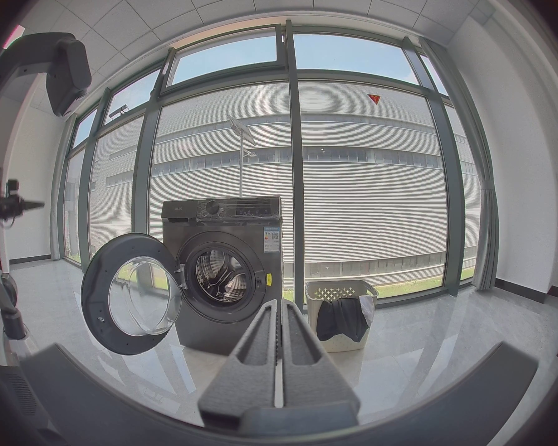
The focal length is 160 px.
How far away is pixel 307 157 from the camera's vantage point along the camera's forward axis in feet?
3.882

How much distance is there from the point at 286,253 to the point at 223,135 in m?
1.122

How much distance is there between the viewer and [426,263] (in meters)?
1.126

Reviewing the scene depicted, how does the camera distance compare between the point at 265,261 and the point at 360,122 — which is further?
the point at 360,122

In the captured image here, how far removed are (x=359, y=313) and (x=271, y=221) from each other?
594 mm

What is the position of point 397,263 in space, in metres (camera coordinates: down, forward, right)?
(0.346, 1.152, 0.979)

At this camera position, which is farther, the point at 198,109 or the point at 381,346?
the point at 198,109

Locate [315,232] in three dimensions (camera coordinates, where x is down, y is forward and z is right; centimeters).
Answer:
(7.4, 119.7, 27.1)

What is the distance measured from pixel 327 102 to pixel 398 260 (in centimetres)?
146.9

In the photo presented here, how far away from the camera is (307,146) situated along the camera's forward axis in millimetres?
1179

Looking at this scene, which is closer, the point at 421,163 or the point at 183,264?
the point at 183,264

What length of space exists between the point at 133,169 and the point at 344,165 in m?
2.027

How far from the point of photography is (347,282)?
948 mm

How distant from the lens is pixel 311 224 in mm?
1197

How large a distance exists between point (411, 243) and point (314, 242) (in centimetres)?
86.0

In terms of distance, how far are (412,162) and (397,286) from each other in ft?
3.539

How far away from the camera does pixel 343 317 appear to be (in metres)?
0.657

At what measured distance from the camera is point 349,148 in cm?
115.7

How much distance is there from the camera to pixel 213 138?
4.140 feet

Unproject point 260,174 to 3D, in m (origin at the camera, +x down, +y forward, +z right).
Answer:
(-0.375, 1.228, -0.147)

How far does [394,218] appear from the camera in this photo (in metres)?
1.143
